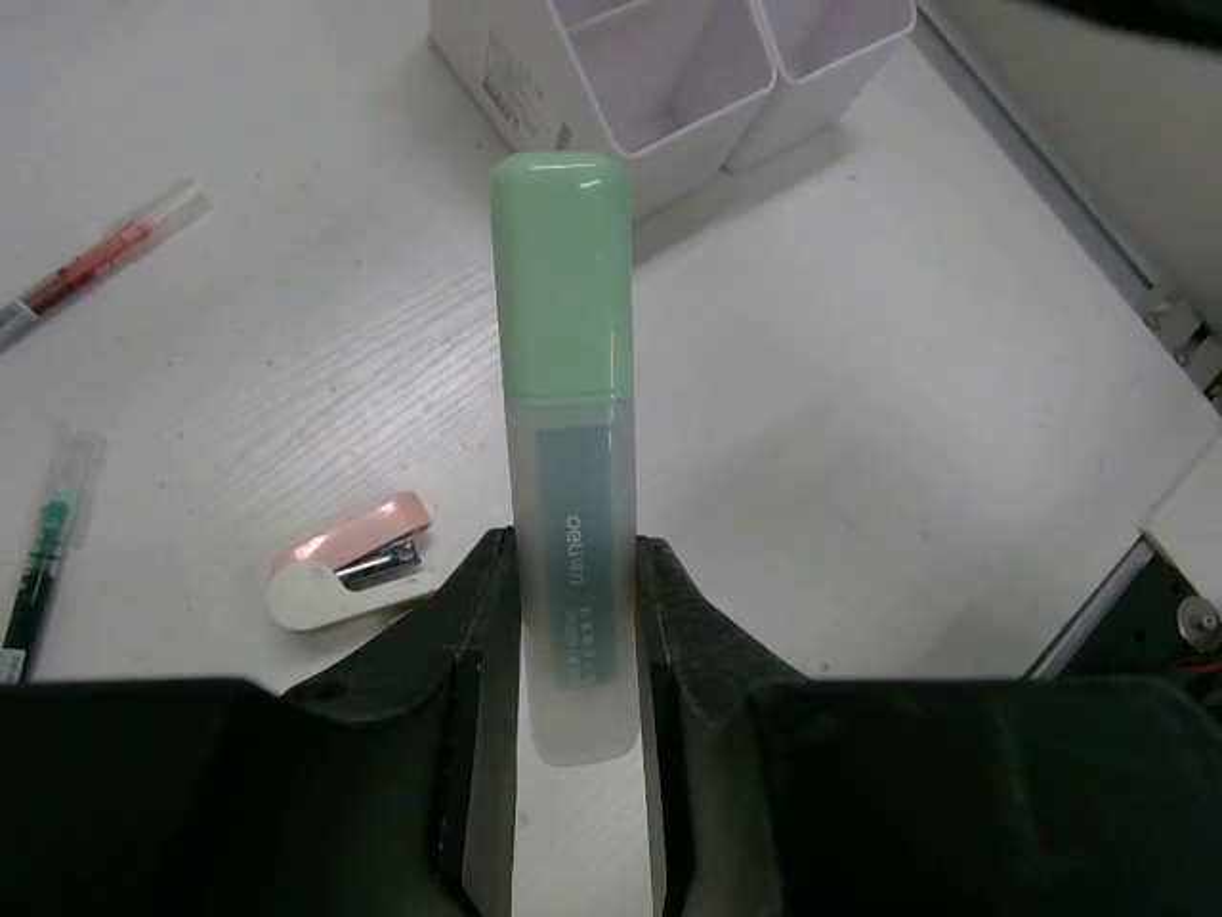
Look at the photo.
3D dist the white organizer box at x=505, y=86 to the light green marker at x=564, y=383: 10.6 inches
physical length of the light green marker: 4.4 inches
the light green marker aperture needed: 0.9 inches
